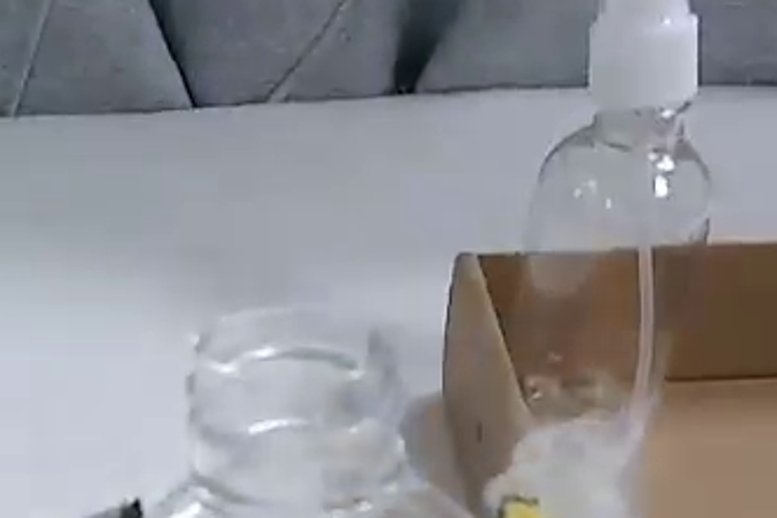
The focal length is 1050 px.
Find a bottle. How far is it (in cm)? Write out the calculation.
Pixel: (621, 205)
Edges: (534, 196), (708, 234)
Size in the image = sqrt((708 - 534)**2 + (234 - 196)**2) = 178 px
True size ~ 4.2 cm
Depth = focal length * true size / size in the image = 1050 * 4.2 / 178 = 24.8 cm
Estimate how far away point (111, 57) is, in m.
0.463
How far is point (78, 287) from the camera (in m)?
0.370
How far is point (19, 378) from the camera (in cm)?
33.4
